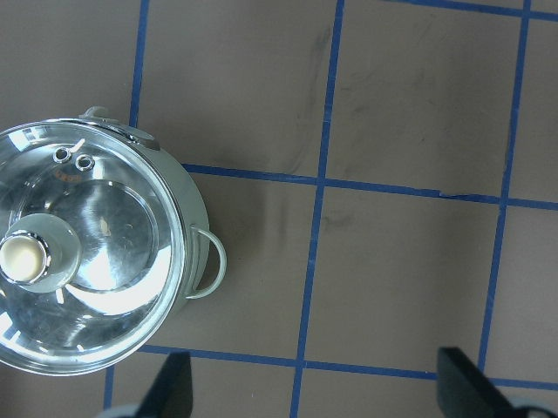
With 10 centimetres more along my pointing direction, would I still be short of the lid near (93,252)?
yes
